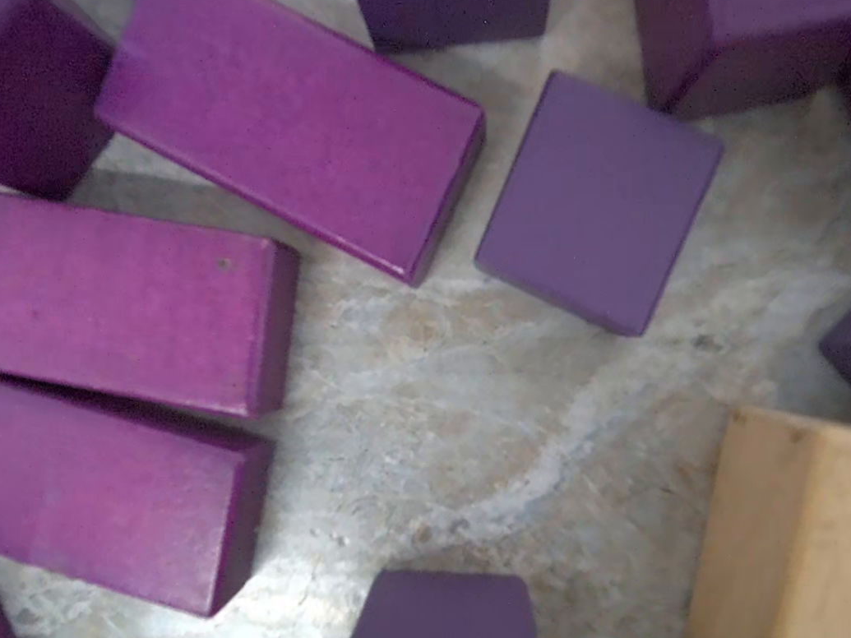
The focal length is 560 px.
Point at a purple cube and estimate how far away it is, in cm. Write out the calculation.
Pixel: (612, 172)
Edges: (512, 168), (682, 242)
Size in the image = √((682 - 512)² + (242 - 168)²) = 185 px
Actual size ≈ 2.9 cm
Distance = focal length · actual size / size in the image = 560 · 2.9 / 185 = 8.8 cm
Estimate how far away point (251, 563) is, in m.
0.110
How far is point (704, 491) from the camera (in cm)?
10.6
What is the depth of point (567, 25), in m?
0.102
